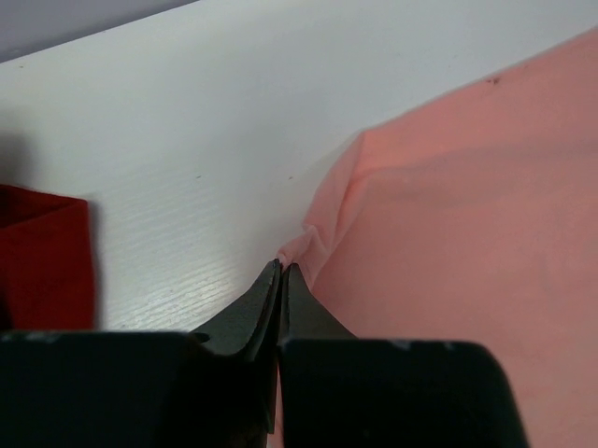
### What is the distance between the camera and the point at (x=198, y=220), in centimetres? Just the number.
21.2

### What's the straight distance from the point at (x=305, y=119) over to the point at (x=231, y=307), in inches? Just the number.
6.3

